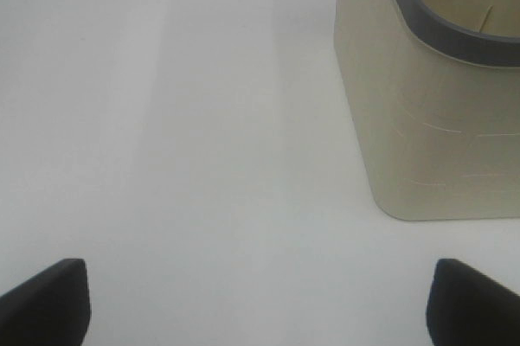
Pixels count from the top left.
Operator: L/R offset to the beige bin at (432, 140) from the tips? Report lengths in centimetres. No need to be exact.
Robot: 13 cm right.
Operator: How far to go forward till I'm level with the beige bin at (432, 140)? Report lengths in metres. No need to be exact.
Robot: About 0.21 m, forward only.
